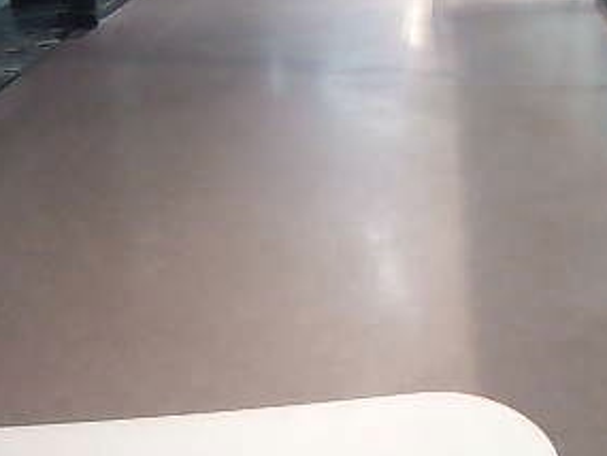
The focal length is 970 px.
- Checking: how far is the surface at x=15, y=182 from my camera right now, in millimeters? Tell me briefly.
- The camera is separated from the surface at x=15, y=182 by 2913mm.
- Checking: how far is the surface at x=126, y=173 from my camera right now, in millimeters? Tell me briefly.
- The camera is separated from the surface at x=126, y=173 by 2929mm.
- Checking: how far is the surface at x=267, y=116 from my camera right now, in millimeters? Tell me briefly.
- The camera is separated from the surface at x=267, y=116 by 3305mm.
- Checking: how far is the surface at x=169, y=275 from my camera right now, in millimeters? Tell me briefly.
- The camera is separated from the surface at x=169, y=275 by 2318mm.
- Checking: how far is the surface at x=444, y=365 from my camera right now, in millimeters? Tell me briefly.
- The camera is separated from the surface at x=444, y=365 by 1903mm.
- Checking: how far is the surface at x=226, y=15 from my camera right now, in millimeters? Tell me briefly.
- The camera is separated from the surface at x=226, y=15 by 4559mm.
